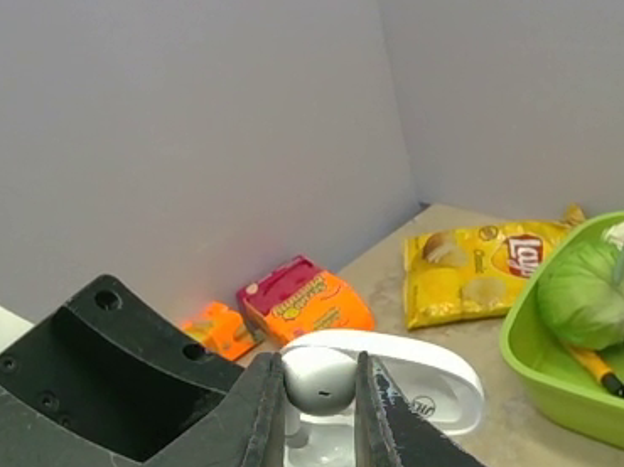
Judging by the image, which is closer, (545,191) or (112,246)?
(112,246)

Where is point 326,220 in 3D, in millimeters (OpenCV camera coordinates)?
(20, -17, 931)

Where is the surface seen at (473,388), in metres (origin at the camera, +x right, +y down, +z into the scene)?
(0.037, 0.035, 0.148)

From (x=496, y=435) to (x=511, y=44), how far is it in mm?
442

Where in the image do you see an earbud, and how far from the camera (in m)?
[317, 375], 0.139 m

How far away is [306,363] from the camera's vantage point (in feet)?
0.46

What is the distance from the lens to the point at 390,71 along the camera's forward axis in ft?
3.08

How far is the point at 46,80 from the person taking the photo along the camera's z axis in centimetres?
67.2

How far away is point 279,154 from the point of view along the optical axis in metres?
0.86

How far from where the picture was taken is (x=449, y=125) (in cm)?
90.5

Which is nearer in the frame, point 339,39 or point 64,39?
point 64,39

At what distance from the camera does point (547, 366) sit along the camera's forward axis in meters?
0.62

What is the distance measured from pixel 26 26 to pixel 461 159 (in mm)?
555

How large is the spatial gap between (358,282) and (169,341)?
68.1 cm

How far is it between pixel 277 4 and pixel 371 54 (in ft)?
0.53

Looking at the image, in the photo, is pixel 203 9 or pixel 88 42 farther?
pixel 203 9

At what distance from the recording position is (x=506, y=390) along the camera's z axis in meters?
0.63

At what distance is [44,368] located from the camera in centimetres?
19.0
